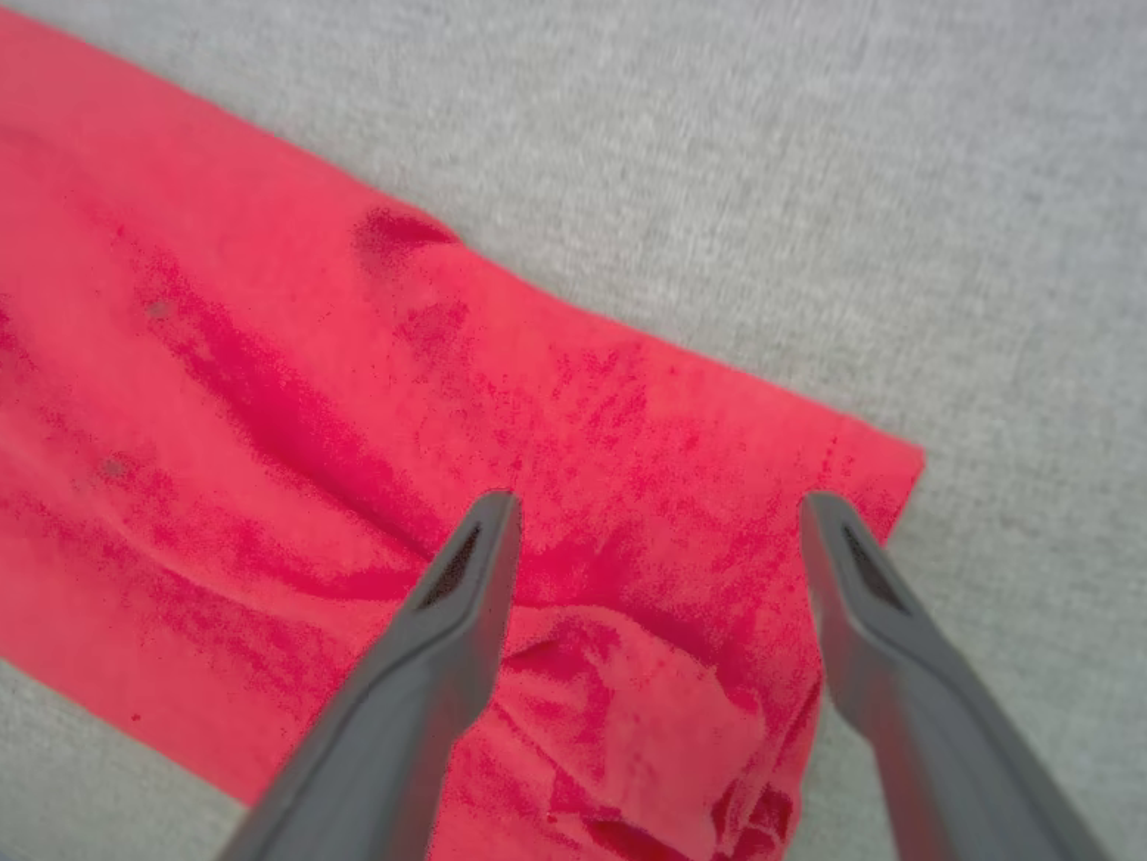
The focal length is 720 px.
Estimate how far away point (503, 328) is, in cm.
15.8
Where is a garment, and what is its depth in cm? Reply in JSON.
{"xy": [149, 389], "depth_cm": 16.6}
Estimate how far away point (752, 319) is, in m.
0.156
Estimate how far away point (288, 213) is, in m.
0.165
